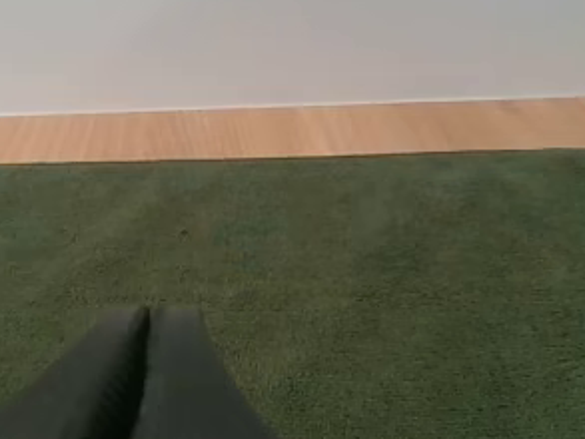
The towel at <484, 330> appears at a camera distance of 32.2 centimeters.
Seen from the camera, point <270, 386> lies at a depth of 29.4 centimeters.
Measured point to point, the towel at <484, 330> and point <442, 52> are 21.9 centimeters apart.
Looking through the camera, point <442, 268> is about 35.3 centimeters away.
Measured from the camera, the closer of point <442, 52> and point <200, 176> is point <200, 176>.
In the real scene, point <36, 286> and point <200, 176> are separated by 11.1 centimeters, point to point.
